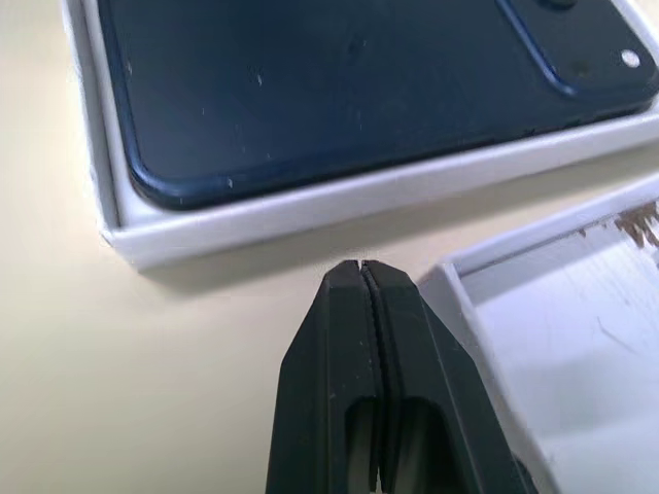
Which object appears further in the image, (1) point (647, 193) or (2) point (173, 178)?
(1) point (647, 193)

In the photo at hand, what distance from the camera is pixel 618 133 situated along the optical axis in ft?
0.475

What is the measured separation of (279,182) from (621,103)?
0.408 feet

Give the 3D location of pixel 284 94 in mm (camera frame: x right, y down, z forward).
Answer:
(-12, -45, 121)

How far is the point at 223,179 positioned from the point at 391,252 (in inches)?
2.33

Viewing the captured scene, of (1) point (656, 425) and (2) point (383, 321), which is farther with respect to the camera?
(1) point (656, 425)

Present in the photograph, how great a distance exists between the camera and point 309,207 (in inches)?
4.68

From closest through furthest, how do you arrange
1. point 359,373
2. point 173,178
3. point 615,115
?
point 359,373, point 173,178, point 615,115

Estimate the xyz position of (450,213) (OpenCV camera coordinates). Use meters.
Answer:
(0.045, -0.012, 0.144)

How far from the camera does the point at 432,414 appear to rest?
57 millimetres

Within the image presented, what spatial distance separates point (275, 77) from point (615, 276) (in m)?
0.138

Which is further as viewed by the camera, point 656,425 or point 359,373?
point 656,425

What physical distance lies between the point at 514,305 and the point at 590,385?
0.034 metres

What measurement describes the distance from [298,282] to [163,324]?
0.137 ft

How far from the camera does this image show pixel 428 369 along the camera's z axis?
0.062m

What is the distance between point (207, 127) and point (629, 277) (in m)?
0.155

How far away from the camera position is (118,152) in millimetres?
121

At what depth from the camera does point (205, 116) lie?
115 millimetres

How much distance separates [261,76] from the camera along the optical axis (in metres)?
0.122

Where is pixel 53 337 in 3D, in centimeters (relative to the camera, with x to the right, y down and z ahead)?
(-7.7, 2.6, 11.4)

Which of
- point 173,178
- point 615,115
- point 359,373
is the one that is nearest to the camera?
point 359,373

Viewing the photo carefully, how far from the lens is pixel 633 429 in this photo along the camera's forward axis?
127 mm

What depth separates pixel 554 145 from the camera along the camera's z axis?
0.447ft
